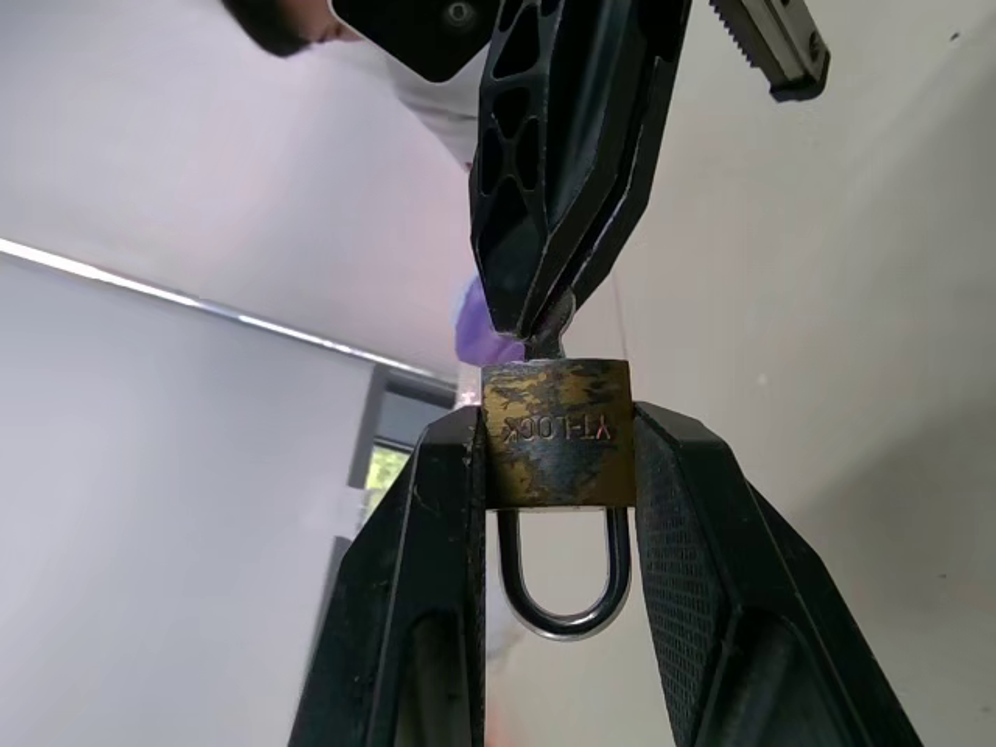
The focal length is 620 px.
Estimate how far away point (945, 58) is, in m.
0.232
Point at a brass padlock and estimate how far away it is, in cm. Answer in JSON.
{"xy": [557, 416], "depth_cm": 9.5}
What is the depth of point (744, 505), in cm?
6.8
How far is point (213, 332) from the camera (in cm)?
99.8
